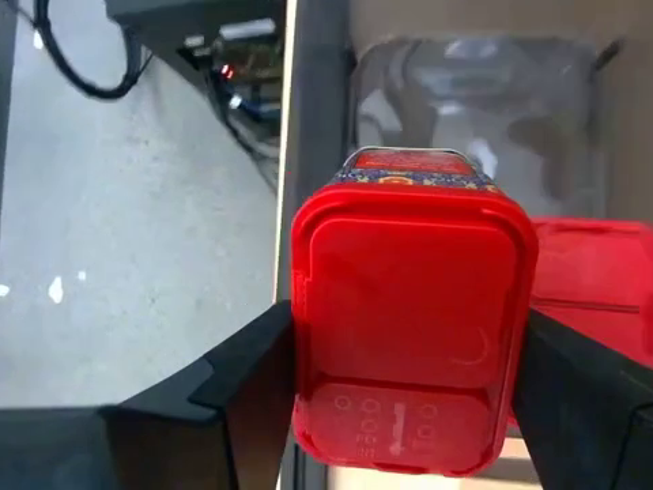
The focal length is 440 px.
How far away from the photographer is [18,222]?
1.276 metres

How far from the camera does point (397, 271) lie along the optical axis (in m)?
0.083

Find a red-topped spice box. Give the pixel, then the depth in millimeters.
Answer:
(407, 334), 87 millimeters

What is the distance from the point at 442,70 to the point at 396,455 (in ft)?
0.639

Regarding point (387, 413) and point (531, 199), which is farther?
point (531, 199)

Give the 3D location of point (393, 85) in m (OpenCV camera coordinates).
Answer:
(0.036, -0.084, 0.230)

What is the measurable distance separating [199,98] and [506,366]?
1231 millimetres

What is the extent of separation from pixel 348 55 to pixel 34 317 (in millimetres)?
1320

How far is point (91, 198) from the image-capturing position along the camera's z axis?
4.040 feet

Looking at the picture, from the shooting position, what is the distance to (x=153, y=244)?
3.879 ft

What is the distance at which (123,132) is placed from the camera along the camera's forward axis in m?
1.228

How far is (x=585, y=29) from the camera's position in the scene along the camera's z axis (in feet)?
0.699

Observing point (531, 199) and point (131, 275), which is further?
point (131, 275)

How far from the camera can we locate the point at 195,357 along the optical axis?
113.4 cm

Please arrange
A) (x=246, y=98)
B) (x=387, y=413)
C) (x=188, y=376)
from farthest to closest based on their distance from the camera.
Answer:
(x=246, y=98)
(x=387, y=413)
(x=188, y=376)

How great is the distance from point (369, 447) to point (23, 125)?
1524mm

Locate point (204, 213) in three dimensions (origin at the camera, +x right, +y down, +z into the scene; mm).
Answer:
(-309, -82, 1159)

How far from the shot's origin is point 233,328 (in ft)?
3.675
